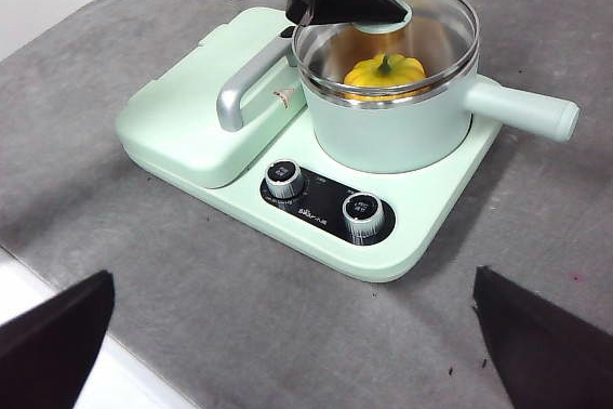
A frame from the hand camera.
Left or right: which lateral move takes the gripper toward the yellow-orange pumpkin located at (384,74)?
right

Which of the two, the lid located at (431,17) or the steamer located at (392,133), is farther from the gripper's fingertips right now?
lid

